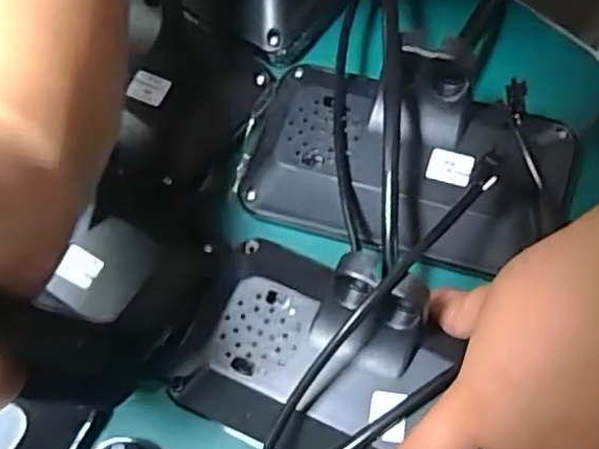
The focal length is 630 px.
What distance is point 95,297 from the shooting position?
30.1 cm

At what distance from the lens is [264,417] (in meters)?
0.272

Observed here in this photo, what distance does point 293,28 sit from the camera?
366mm

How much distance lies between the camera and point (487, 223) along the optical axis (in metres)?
0.292

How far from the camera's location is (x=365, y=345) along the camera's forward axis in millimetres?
269

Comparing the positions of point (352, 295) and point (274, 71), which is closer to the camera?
point (352, 295)

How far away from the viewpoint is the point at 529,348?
0.639ft

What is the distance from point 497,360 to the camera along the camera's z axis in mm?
205

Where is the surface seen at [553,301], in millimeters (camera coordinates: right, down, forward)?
(82, 25, 194)

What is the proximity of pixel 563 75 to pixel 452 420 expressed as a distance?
219 mm

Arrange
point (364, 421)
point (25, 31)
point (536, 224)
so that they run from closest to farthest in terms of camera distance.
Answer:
1. point (25, 31)
2. point (364, 421)
3. point (536, 224)

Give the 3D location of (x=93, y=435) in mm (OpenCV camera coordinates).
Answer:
(-97, 102, 299)

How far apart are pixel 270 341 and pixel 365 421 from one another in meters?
0.056

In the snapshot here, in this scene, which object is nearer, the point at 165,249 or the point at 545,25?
the point at 165,249

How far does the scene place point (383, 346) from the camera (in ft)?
0.874

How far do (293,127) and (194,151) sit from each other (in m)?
0.057

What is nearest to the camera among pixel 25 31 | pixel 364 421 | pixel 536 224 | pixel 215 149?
pixel 25 31

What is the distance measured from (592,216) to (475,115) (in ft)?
0.394

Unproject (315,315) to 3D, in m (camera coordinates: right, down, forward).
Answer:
(0.008, 0.042, 0.281)

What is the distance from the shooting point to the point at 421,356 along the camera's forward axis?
0.268 metres

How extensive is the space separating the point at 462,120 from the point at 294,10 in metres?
0.120

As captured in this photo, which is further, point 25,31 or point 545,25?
point 545,25

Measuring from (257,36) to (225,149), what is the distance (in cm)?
6.6
